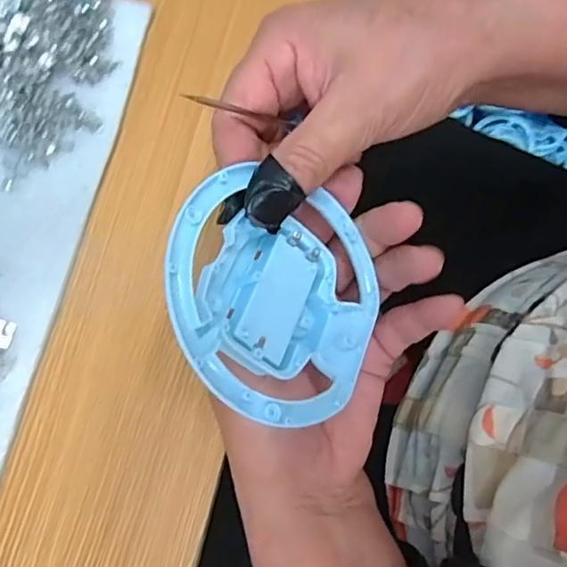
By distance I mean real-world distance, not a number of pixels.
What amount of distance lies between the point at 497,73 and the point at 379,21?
0.059 metres

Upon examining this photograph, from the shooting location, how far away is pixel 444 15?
228mm

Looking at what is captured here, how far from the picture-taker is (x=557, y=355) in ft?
0.968

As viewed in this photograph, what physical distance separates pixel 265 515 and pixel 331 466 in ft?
0.120

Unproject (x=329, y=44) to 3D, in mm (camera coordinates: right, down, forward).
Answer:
(18, -92, 225)

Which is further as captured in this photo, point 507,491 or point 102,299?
point 102,299

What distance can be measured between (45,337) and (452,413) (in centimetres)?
23.8

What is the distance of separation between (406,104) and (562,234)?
275 mm

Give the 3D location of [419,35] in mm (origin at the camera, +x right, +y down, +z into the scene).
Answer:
(52, -95, 223)

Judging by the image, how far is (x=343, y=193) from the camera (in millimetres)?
264

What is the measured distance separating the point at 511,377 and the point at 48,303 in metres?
0.252

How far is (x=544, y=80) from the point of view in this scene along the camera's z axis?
0.870 feet

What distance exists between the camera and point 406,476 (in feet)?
1.214

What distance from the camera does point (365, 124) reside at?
0.734 ft

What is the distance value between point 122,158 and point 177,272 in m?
0.161

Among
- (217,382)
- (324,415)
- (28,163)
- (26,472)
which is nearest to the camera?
(217,382)

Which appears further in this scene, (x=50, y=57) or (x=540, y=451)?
(x=50, y=57)

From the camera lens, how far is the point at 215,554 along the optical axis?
0.420 meters

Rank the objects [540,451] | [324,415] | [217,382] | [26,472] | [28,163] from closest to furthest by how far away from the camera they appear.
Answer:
[217,382] → [324,415] → [540,451] → [26,472] → [28,163]

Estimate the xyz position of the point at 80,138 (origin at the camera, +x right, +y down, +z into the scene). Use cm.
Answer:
(-11.8, -8.4, 33.9)

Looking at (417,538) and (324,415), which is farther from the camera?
(417,538)

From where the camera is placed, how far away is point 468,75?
233 millimetres

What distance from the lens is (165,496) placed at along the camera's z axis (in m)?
0.299
